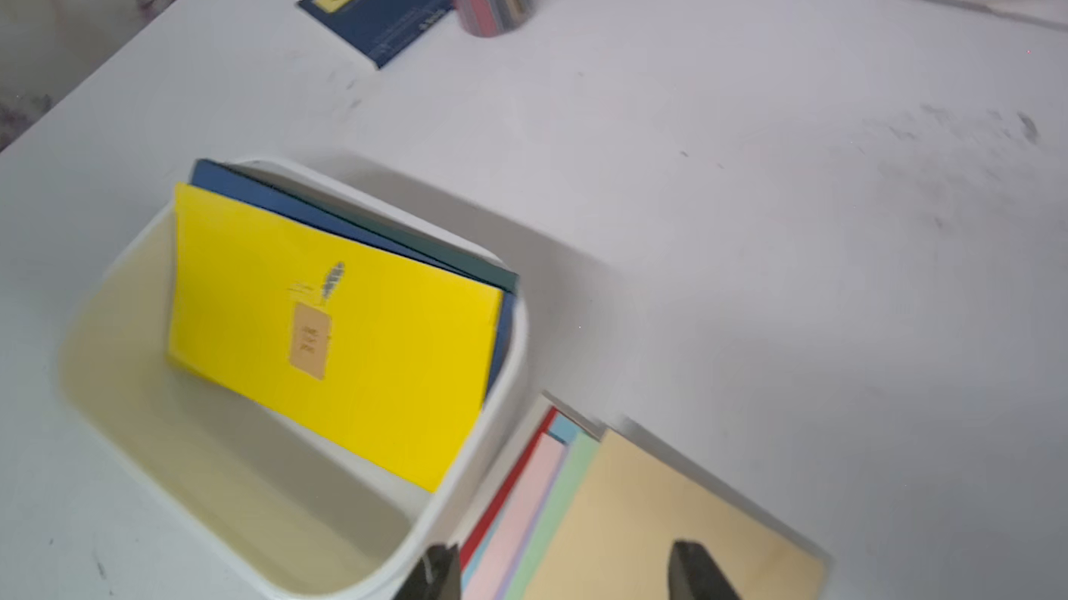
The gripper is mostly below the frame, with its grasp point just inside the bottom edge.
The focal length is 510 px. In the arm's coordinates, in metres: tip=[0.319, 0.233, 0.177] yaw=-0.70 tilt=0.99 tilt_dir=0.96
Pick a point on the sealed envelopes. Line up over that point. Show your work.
Sealed envelopes: at (532, 537)
Going straight down, the gripper lands at: (607, 585)
Gap right in the picture ≈ -0.036 m
Gap up in the picture ≈ 0.019 m
Picture right, in the arm's axes = (cos(yaw), sin(yaw)) = (cos(-0.70), sin(-0.70)) = (0.765, -0.644)
Picture up, in the arm's axes = (-sin(yaw), cos(yaw)) = (0.644, 0.765)
Move = gap right × picture right + gap up × picture up = -0.036 × (0.765, -0.644) + 0.019 × (0.644, 0.765) = (-0.015, 0.038) m
Target = tip + move = (0.319, 0.233) + (-0.015, 0.038) = (0.304, 0.271) m
Length of the move = √((-0.015)² + 0.038²) = 0.041 m
Lined up before the move (within 0.02 m)? 0.041 ≥ 0.02, so no
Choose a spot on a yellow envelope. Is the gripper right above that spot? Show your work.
Yellow envelope: at (390, 364)
Going straight down, the gripper lands at: (607, 585)
Gap right in the picture ≈ -0.104 m
Gap up in the picture ≈ 0.092 m
Picture right, in the arm's axes = (cos(yaw), sin(yaw)) = (cos(-0.70), sin(-0.70)) = (0.765, -0.644)
Picture up, in the arm's axes = (-sin(yaw), cos(yaw)) = (0.644, 0.765)
Move = gap right × picture right + gap up × picture up = -0.104 × (0.765, -0.644) + 0.092 × (0.644, 0.765) = (-0.020, 0.137) m
Target = tip + move = (0.319, 0.233) + (-0.020, 0.137) = (0.299, 0.370) m
Length of the move = √((-0.020)² + 0.137²) = 0.138 m
Lined up (within 0.02 m)? 0.138 ≥ 0.02, so no
